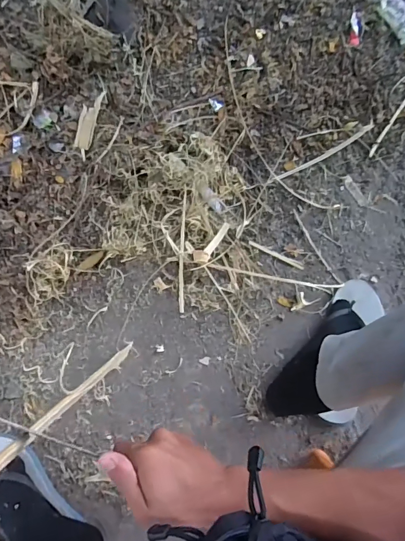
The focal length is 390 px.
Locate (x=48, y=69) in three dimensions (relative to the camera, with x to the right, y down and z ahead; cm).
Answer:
(-26.6, -34.6, 67.6)

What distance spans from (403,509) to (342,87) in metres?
0.76

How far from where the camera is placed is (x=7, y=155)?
2.293ft

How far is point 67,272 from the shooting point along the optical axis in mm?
703

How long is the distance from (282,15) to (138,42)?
0.30 metres

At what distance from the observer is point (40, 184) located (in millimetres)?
711

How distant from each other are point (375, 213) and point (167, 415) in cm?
56.4

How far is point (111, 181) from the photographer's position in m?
0.72

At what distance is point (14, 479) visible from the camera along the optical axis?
0.60 m

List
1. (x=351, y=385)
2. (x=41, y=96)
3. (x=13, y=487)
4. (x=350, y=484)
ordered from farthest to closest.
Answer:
(x=41, y=96)
(x=13, y=487)
(x=351, y=385)
(x=350, y=484)

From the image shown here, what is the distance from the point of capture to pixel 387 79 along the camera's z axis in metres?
0.83

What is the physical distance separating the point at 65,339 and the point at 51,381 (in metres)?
0.08

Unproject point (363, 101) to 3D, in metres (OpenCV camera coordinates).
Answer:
(0.334, -0.349, 0.814)

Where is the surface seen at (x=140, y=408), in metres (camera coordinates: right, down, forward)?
(-0.110, 0.243, 0.694)

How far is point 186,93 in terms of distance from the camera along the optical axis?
2.511 ft

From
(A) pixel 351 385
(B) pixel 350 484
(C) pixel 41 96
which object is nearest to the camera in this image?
(B) pixel 350 484

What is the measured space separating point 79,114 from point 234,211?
0.34 m

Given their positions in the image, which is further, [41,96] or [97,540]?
[41,96]

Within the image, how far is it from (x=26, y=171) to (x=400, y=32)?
82.4cm

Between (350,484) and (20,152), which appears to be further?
(20,152)

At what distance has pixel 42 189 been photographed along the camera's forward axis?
2.334ft

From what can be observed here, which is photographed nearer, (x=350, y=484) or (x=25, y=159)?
(x=350, y=484)

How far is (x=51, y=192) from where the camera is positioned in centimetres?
71.1
